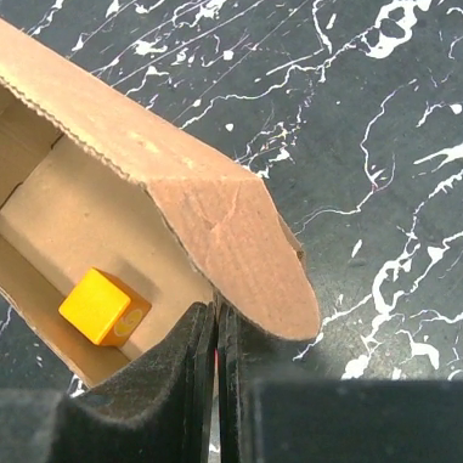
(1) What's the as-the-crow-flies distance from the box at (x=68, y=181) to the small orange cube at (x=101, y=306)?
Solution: 9.4 centimeters.
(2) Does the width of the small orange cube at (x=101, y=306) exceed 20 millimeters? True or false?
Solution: True.
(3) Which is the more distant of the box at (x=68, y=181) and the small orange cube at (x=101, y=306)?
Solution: The box.
